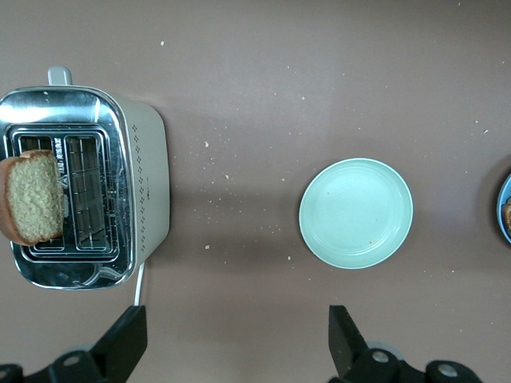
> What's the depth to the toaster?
44.3 cm.
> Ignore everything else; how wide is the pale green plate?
20.0 cm.
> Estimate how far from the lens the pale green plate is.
55.0 cm.
